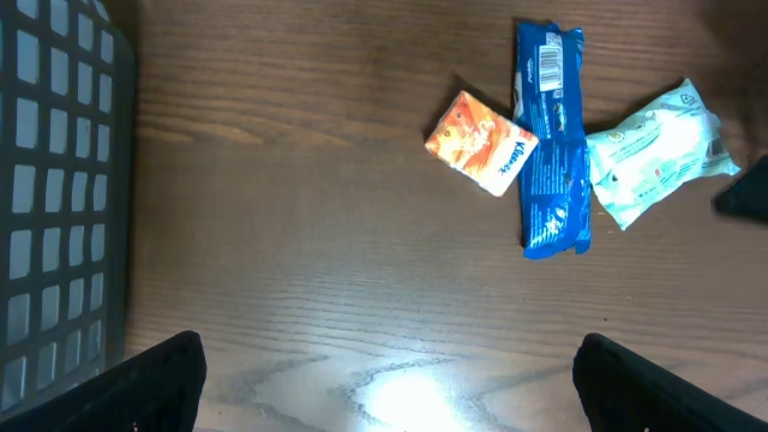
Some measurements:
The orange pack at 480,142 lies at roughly 11.8 inches from the camera.
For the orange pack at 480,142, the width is 2.0 inches.
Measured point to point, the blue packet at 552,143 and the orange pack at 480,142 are 2.2 inches apart.
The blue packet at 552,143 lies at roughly 11.7 inches from the camera.
